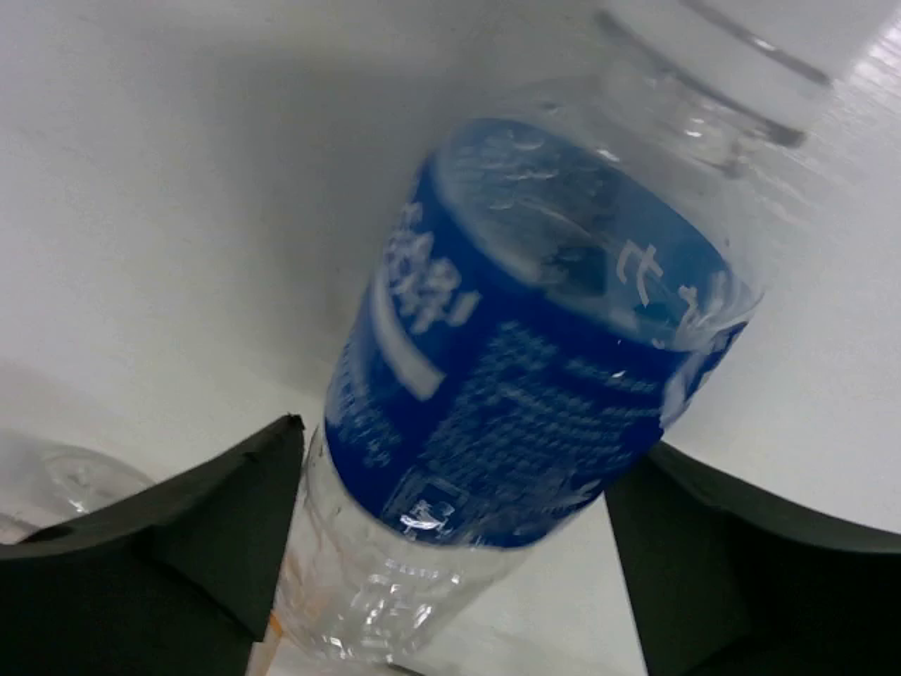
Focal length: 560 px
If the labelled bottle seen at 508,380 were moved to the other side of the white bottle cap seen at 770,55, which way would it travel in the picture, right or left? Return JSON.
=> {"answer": "right"}
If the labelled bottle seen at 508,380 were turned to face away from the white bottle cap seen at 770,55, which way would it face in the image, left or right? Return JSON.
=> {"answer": "left"}
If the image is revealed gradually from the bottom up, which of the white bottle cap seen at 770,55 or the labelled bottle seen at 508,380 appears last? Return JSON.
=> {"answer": "the white bottle cap"}
